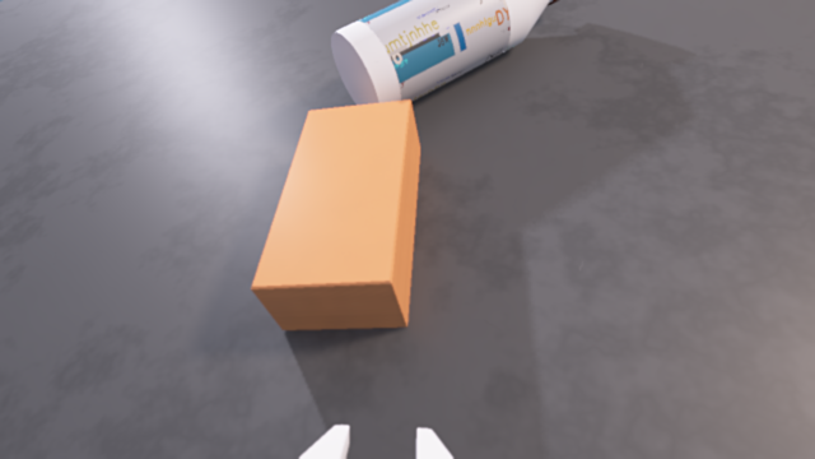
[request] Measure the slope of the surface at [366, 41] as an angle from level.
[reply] 26 degrees
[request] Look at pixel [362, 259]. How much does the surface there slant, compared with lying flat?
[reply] 0 degrees
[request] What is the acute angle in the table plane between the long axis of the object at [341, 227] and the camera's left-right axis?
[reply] 86 degrees
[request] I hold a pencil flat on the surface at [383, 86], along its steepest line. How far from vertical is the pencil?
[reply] 8 degrees
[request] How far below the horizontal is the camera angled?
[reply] 49 degrees
